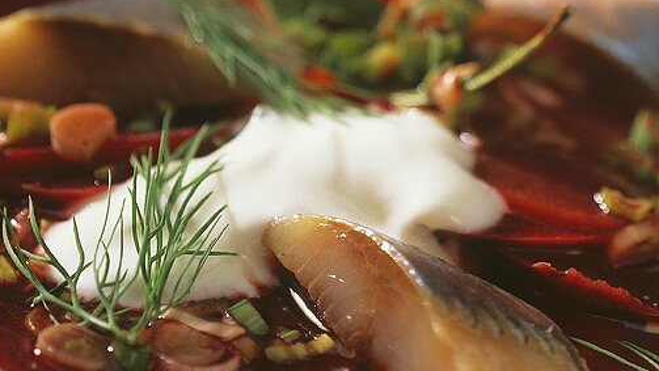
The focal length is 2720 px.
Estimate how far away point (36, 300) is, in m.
0.34
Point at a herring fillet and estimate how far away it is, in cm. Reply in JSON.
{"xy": [438, 332], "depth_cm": 32.7}
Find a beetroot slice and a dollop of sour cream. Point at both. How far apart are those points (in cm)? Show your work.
Beetroot slice: at (650, 304), depth ≈ 35.5 cm
Dollop of sour cream: at (301, 177), depth ≈ 35.7 cm
Offset in the image plane ≈ 4.8 cm
Depth offset = 35.7 − 35.5 = 0.2 cm
Distance = √(offset in the image plane² + depth offset²) = √(4.8² + 0.2²) = 4.8 cm
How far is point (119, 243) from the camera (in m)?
0.34
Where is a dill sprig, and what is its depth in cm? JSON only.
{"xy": [232, 33], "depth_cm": 38.3}
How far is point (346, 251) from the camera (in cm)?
34.1
